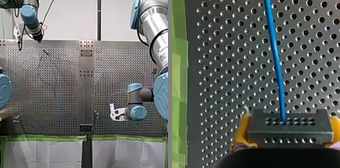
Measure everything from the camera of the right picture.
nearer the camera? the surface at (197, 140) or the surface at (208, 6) The surface at (208, 6).
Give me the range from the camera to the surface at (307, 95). 36.1 centimetres.
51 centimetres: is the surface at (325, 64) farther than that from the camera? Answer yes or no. No.
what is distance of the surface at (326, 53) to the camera 33.1 centimetres.
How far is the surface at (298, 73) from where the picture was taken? 35.8 centimetres.
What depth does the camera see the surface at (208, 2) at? 37.1 centimetres.
